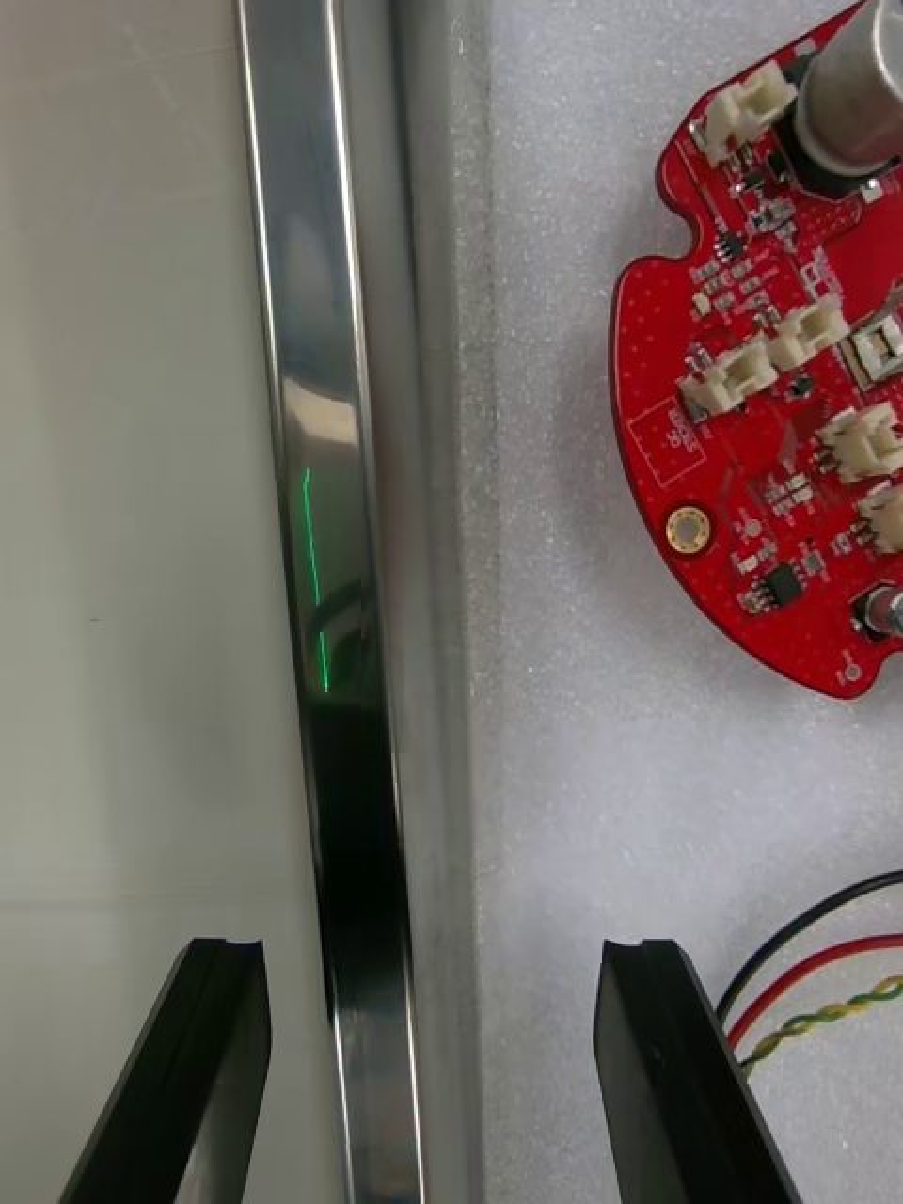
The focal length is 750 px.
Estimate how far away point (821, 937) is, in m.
0.121
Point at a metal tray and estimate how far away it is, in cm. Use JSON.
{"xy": [347, 567], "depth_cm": 9.7}
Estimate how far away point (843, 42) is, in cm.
7.9
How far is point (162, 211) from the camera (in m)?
0.103
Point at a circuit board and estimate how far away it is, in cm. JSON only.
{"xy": [792, 435], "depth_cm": 9.4}
